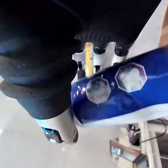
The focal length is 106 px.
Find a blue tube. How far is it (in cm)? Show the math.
Position in the image: (142, 84)
Edge pixels: (136, 56), (154, 105)
Apparent size = √((154 - 136)² + (105 - 56)²) = 52 px
True size ≈ 4.5 cm
Distance = focal length × true size / apparent size = 106 × 4.5 / 52 = 9.2 cm
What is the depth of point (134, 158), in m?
0.776
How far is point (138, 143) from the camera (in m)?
0.743
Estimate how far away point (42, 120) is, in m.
0.080
